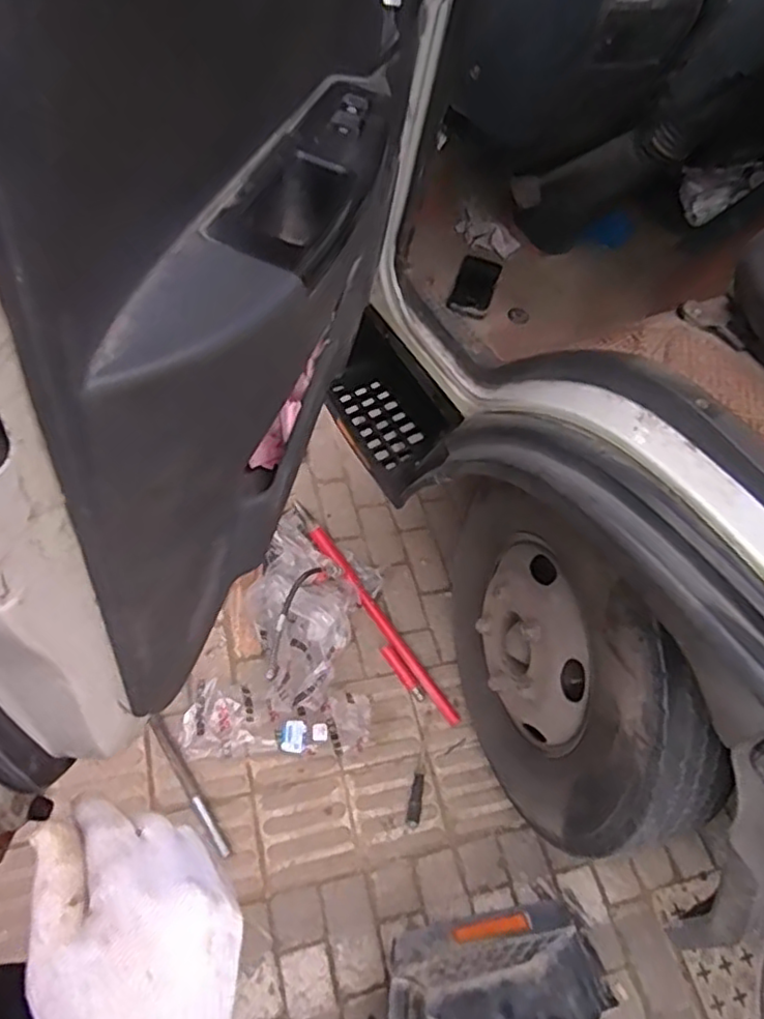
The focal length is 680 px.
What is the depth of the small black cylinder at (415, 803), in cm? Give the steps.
Edges: (420, 772), (412, 828)
Real size ≈ 12.4 cm
Size in the image = sqrt((420 - 412)^2 + (828 - 772)^2) = 57 px
Distance from the camera = focal length * real size / size in the image = 680 * 12.4 / 57 = 147.9 cm
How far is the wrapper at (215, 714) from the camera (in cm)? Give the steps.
Edges: (167, 721), (270, 721)
Real size ≈ 22.3 cm
Size in the image = 270 - 167 = 103 px
Distance from the camera = focal length * real size / size in the image = 680 * 22.3 / 103 = 147.2 cm
